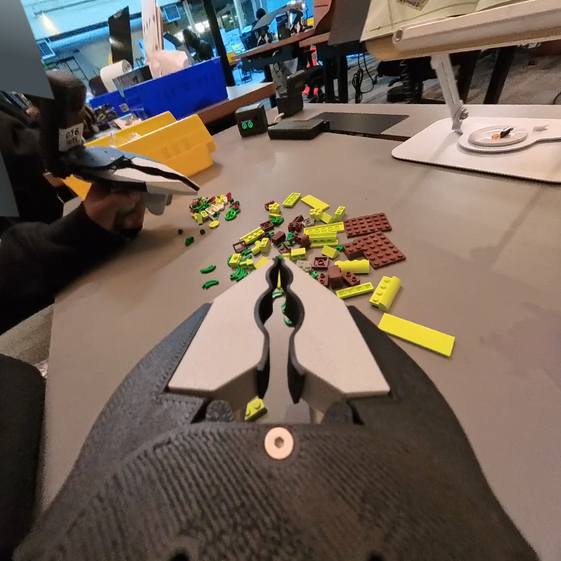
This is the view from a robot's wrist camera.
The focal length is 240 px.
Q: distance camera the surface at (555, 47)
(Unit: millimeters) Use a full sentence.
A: In this image, the depth of the surface at (555, 47) is roughly 2404 mm.
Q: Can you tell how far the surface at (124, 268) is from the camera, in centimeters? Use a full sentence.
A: The camera sees the surface at (124, 268) at a depth of 34 cm.
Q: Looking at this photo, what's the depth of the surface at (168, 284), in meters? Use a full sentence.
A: Looking through the camera, the surface at (168, 284) is about 0.29 m away.
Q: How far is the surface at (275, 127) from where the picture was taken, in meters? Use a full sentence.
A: The surface at (275, 127) lies at roughly 0.57 m from the camera.
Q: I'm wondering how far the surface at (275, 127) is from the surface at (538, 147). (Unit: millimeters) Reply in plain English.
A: Straight-line distance, the surface at (538, 147) to the surface at (275, 127): 474 mm.
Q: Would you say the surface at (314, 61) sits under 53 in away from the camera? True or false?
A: False.
